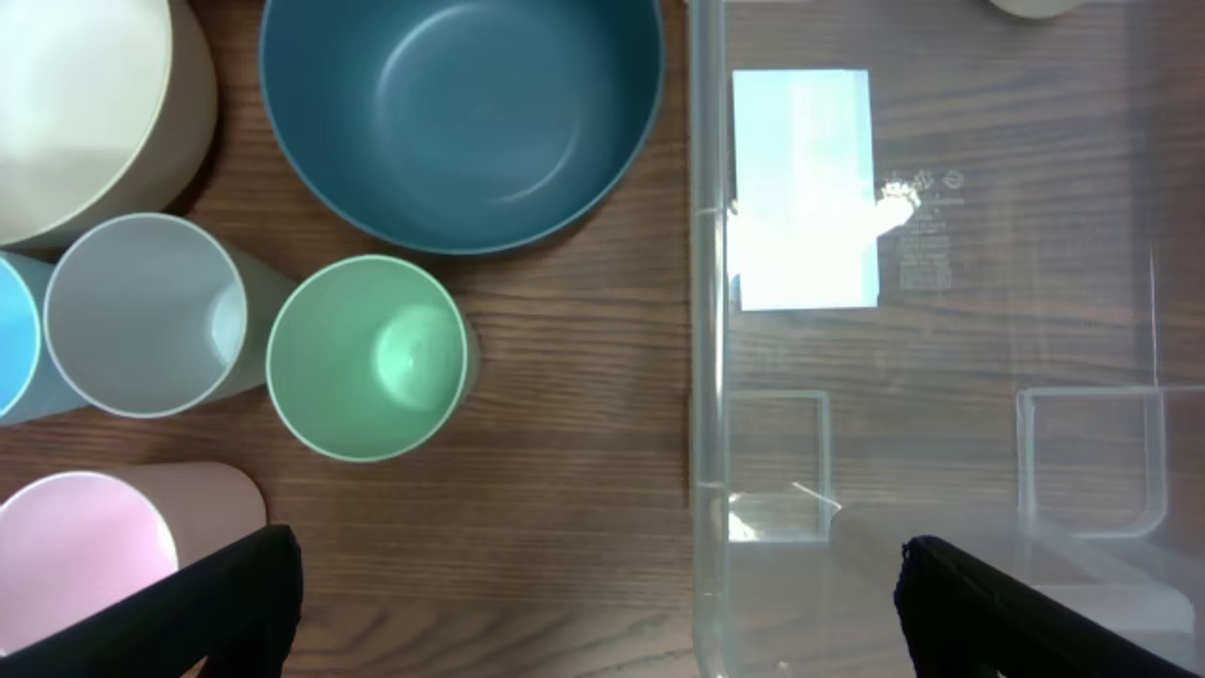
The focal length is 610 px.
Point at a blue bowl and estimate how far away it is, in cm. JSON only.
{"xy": [462, 110], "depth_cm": 31.4}
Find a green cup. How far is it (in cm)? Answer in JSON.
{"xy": [373, 355], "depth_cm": 30.5}
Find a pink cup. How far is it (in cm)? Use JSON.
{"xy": [102, 530], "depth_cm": 27.1}
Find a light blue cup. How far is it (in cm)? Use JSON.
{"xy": [34, 392], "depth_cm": 23.1}
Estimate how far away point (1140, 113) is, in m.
0.318
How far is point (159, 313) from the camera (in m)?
0.277
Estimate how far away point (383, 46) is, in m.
0.304
